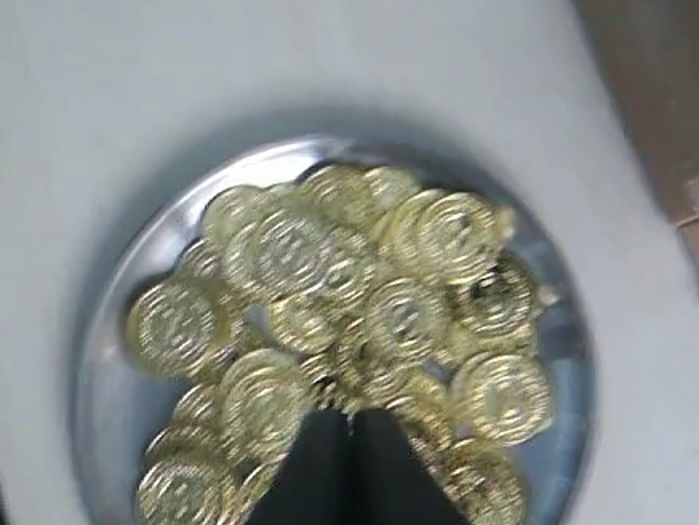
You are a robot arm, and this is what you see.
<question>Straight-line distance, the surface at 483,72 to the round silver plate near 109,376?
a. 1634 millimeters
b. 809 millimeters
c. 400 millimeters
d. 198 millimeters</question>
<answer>d</answer>
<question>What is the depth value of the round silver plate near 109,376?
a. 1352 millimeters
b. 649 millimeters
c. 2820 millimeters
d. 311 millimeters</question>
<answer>d</answer>
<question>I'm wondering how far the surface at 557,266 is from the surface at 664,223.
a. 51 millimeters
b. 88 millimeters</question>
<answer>a</answer>
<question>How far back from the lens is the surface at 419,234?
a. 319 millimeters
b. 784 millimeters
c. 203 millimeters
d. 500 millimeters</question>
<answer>a</answer>
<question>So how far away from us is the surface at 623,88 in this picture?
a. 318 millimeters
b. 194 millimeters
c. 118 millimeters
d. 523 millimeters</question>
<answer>a</answer>
